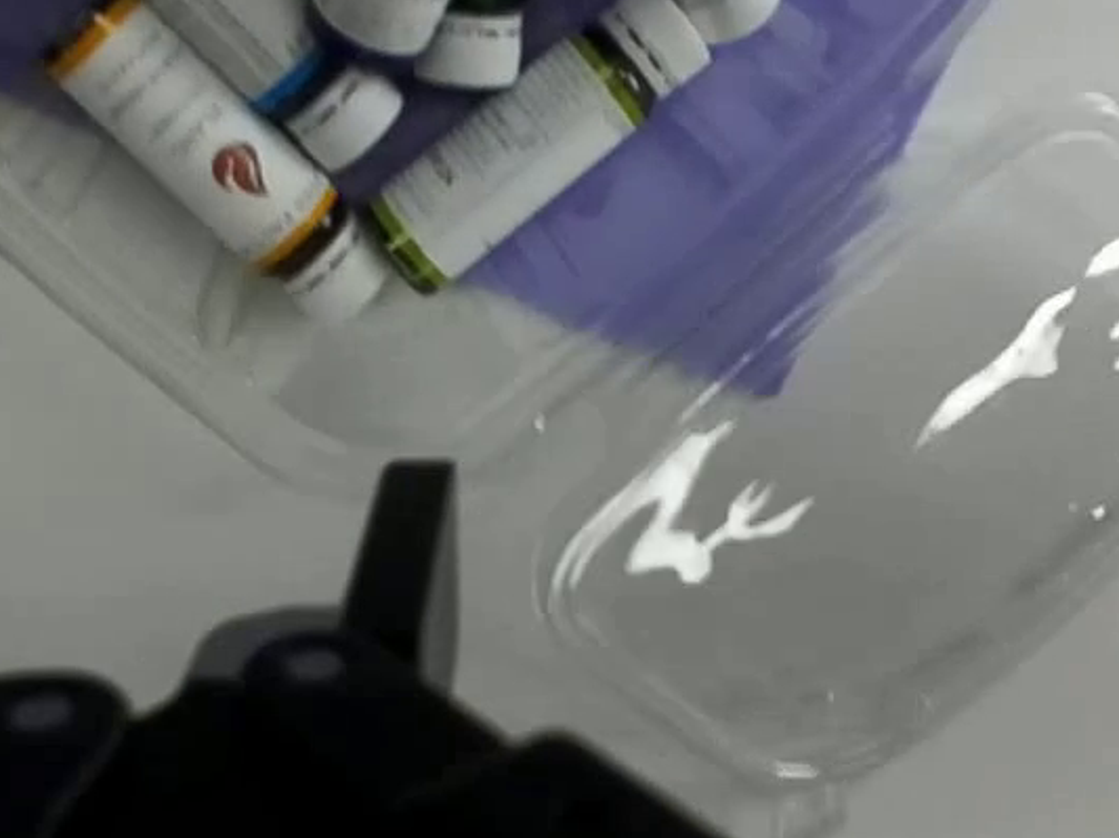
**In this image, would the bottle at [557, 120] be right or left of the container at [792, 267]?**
Left.

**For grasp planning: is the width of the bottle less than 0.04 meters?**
Yes.

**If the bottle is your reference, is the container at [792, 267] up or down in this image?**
Down.

